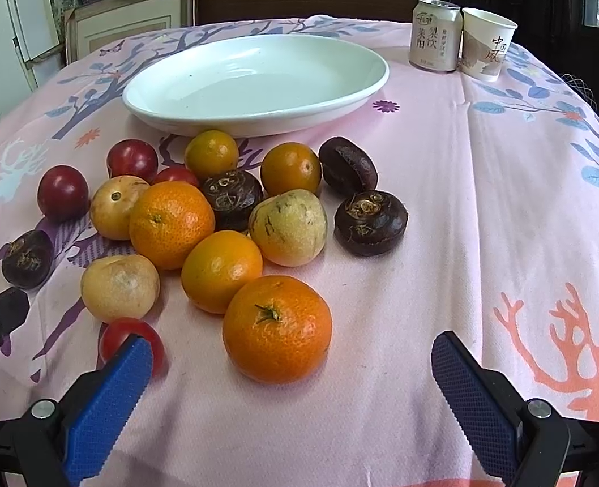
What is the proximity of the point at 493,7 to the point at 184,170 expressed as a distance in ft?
3.626

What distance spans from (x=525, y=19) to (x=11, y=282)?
9.545ft

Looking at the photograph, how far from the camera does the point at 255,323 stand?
126mm

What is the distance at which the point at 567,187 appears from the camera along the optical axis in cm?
21.2

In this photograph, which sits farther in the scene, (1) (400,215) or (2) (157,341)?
(1) (400,215)

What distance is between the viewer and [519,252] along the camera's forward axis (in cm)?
18.3

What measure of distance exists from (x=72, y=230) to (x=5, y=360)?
10.8cm

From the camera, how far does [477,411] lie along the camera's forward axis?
7.6 centimetres

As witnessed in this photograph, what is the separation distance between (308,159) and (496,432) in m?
0.174

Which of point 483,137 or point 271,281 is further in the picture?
point 483,137

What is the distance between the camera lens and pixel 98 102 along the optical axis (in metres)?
0.368

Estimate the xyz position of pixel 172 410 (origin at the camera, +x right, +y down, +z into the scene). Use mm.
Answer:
(-56, 74, 135)

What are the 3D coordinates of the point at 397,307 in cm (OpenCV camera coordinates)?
(4.9, 3.2, 16.6)

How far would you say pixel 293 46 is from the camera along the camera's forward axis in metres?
0.386

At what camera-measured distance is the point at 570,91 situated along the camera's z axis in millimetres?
338

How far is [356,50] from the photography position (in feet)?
1.134

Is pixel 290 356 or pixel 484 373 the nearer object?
pixel 484 373
